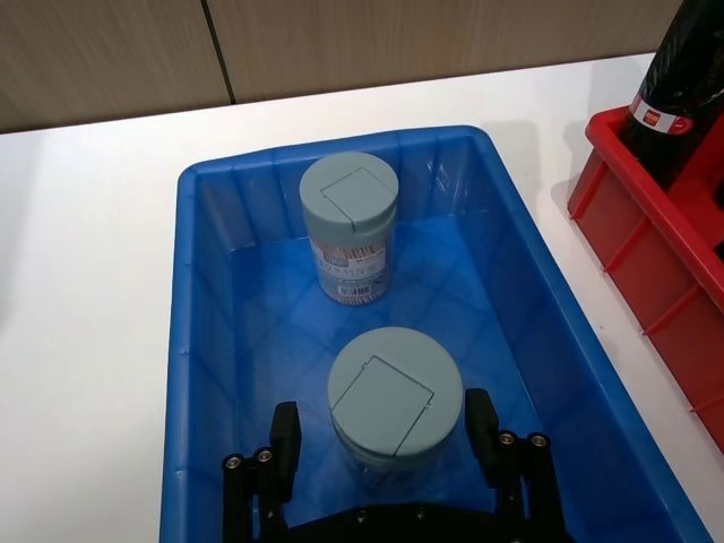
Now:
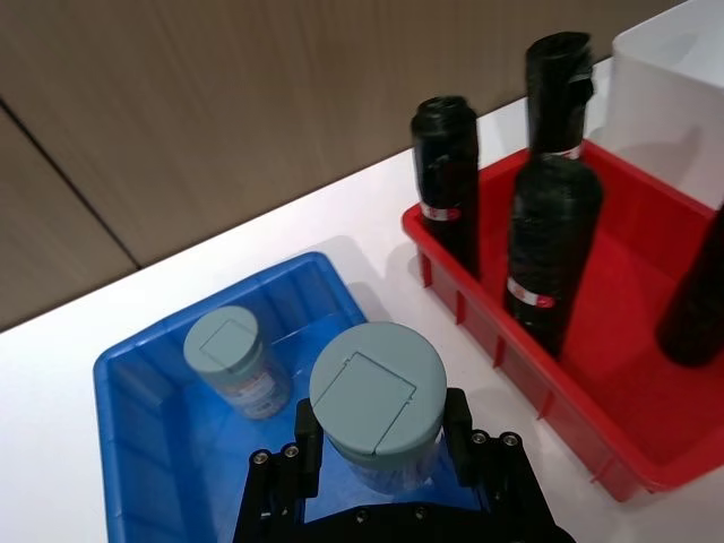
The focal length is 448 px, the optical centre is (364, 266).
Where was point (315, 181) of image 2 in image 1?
[456, 67]
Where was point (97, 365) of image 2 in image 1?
[184, 177]
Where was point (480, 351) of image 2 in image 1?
[627, 311]
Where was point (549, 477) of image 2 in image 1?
[694, 486]
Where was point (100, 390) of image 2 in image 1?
[182, 205]
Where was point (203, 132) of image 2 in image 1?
out of view
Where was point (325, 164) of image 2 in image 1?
[476, 49]
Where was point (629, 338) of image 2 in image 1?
out of view
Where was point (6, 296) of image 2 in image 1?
[85, 86]
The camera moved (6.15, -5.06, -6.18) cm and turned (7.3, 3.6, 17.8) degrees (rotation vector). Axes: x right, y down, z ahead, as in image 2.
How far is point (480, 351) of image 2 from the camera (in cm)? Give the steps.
Match in image 1: (627, 311)
Lens distortion: small
With the camera's turn undone = (627, 311) rotated by (-7.3, -3.6, -17.8) degrees = (603, 289)
Parallax in x = 603 − 480 = 123 px
Pixels from centre = 603 − 364 = 239 px
Depth = (focal length × move right − pixels from centre × move ahead) ÷ parallax = (448 × 6.15 − 239 × (-6.18)) ÷ 123 = (2755.2 − (-1477.02)) ÷ 123 = 4232.22 ÷ 123 = 34.4 cm
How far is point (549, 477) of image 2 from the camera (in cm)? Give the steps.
Match in image 1: (694, 486)
Lens distortion: small
With the camera's turn undone = (694, 486) rotated by (-7.3, -3.6, -17.8) degrees = (729, 436)
Parallax in x = 729 − 549 = 180 px
Pixels from centre = 729 − 364 = 365 px
Depth = (focal length × move right − pixels from centre × move ahead) ÷ parallax = (448 × 6.15 − 365 × (-6.18)) ÷ 180 = (2755.2 − (-2255.7)) ÷ 180 = 5010.9 ÷ 180 = 27.8 cm
